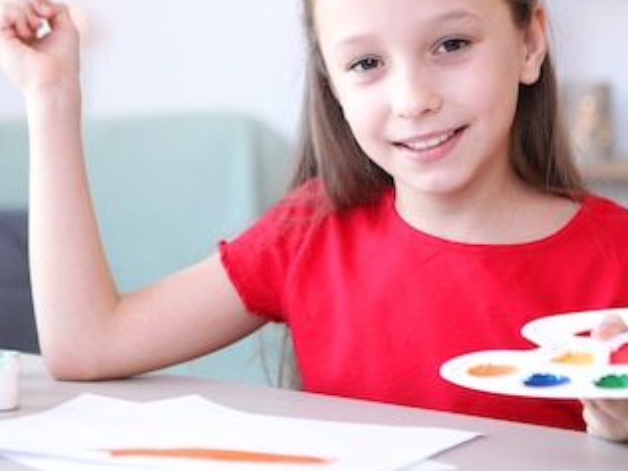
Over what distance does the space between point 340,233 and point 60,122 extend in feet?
0.97

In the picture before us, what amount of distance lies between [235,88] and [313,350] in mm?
1741

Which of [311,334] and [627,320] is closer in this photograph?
[627,320]

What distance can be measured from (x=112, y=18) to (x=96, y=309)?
1874mm

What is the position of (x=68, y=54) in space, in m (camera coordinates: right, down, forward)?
(-0.22, -0.16, 1.42)

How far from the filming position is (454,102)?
4.45ft

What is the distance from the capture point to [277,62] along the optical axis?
3.18 meters

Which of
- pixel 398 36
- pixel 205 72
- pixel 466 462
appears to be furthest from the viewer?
pixel 205 72

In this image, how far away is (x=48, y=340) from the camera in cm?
140

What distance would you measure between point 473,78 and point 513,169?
172 millimetres

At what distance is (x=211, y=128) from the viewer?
295 cm

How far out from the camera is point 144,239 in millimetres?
2865

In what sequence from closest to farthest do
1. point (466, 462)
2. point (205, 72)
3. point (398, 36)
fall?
point (466, 462) → point (398, 36) → point (205, 72)

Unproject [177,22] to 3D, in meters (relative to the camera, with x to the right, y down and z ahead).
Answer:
(-0.27, -0.42, 3.20)

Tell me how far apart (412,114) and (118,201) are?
1.62 meters

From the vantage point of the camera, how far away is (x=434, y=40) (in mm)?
1358

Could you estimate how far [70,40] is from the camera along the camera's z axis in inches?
56.3

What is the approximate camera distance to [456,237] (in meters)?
1.47

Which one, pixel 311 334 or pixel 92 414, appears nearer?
pixel 92 414

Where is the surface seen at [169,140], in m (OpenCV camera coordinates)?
(-0.27, -0.18, 2.97)

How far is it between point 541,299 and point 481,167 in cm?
13

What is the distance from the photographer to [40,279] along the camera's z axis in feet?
4.70

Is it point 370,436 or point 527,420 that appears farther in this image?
point 527,420
